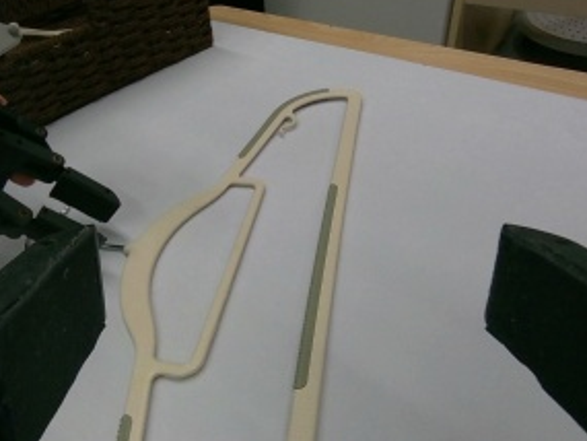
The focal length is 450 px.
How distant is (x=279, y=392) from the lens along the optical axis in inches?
8.11

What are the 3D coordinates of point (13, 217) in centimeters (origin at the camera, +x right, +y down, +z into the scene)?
(-14.9, -0.2, 22.5)

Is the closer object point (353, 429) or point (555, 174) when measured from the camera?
point (353, 429)

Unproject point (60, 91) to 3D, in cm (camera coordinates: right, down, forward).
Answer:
(-21.7, -12.0, 39.8)

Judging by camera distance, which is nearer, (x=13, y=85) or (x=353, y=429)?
(x=353, y=429)

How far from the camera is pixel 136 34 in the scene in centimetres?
43.4

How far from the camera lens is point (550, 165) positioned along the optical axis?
0.316 metres

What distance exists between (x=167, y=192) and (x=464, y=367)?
0.218 metres

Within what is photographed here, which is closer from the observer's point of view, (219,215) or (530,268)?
(530,268)

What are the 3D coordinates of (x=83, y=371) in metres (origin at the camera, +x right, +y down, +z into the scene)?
(-0.105, 0.076, 0.216)

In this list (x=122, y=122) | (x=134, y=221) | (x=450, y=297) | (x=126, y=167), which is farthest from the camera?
(x=122, y=122)

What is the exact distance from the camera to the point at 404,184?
31.1cm

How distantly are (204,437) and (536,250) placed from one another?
0.160 metres

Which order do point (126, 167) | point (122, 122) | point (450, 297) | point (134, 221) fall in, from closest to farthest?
point (450, 297), point (134, 221), point (126, 167), point (122, 122)

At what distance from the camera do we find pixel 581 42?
5.233 ft

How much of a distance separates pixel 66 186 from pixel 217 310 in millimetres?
125

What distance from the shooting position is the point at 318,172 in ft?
1.070

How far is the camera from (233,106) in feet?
1.331

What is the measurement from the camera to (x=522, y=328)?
92 mm

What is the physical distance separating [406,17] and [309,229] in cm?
141.5

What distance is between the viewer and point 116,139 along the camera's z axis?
14.92 inches

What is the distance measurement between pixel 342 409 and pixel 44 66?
37.3cm

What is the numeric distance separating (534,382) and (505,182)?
0.469ft
